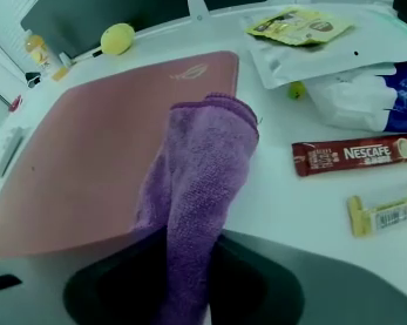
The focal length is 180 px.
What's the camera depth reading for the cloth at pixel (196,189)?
I'd say 96mm.

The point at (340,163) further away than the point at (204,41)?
no

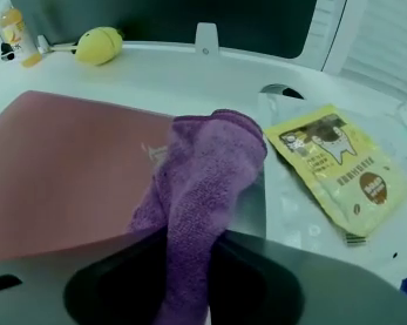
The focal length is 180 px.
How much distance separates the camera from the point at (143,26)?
Estimated at 274mm.

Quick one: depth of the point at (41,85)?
262mm from the camera.

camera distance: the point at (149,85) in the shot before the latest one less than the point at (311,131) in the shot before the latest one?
no

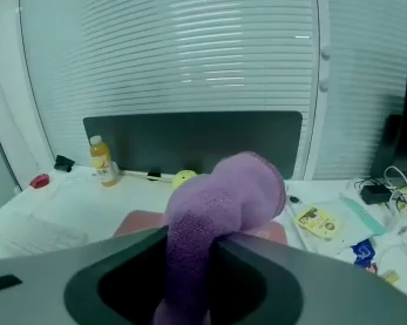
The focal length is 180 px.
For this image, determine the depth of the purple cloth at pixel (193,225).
Depth: 94mm.

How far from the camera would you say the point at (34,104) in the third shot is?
Somewhere near 667mm.

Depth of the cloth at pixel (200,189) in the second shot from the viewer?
It's roughly 98mm from the lens.

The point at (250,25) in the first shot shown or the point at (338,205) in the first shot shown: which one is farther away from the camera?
The point at (250,25) in the first shot shown is more distant.

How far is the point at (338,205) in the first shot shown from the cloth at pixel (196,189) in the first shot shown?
It comes to 100mm.

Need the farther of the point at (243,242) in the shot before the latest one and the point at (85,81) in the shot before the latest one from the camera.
The point at (85,81) in the shot before the latest one, by depth.

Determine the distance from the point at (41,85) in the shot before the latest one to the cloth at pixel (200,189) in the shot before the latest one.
About 409mm.

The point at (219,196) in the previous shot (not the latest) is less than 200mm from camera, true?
yes

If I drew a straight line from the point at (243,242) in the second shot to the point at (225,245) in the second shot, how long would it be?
Looks like 9mm.

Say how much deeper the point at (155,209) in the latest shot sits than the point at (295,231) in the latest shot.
The point at (155,209) in the latest shot sits 103mm further back.

